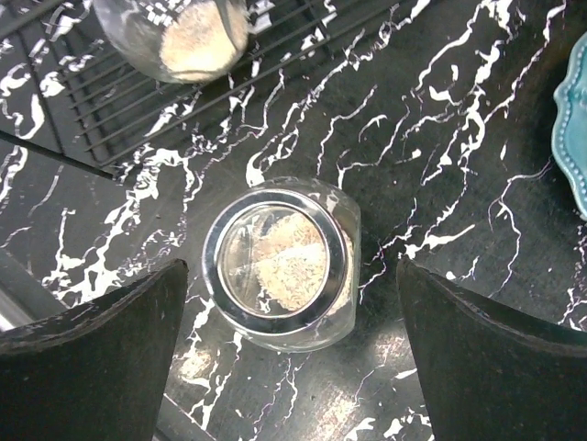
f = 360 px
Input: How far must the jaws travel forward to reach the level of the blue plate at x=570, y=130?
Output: 109 millimetres
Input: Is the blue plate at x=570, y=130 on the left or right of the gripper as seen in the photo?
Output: right
